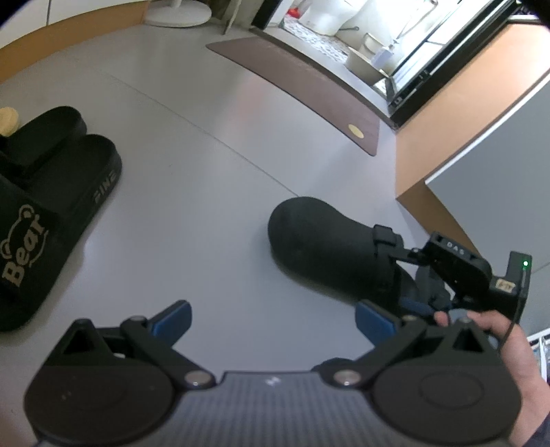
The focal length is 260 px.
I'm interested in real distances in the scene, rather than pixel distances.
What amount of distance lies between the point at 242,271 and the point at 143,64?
1.601 ft

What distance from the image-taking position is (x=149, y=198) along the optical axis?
283mm

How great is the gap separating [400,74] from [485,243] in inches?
40.11

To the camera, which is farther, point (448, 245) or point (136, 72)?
point (136, 72)

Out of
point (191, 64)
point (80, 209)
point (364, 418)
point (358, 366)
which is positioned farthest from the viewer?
point (191, 64)

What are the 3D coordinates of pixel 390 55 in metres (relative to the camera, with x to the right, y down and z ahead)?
(0.642, -1.014, 0.985)

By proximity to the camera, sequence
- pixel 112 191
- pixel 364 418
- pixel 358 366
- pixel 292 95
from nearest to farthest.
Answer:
pixel 364 418, pixel 358 366, pixel 112 191, pixel 292 95

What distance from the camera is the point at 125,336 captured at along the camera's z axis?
0.08 meters

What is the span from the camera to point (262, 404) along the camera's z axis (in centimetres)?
5.0

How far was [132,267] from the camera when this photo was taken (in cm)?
23.9

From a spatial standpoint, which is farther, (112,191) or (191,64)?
(191,64)

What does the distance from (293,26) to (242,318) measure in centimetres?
181.7

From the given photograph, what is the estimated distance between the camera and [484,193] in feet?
1.36

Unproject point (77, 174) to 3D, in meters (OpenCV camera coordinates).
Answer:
(-0.216, -0.076, 0.215)

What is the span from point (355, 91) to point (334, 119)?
1.129 feet

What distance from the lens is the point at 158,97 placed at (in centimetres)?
36.6

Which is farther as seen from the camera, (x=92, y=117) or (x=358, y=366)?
(x=92, y=117)

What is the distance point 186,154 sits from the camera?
0.34 metres

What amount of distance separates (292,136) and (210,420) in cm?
50.6

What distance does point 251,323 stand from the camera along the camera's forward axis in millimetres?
275

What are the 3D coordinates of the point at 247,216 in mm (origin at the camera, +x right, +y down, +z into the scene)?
(-33, -35, 340)

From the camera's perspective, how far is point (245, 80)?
0.52m

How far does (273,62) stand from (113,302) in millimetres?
774
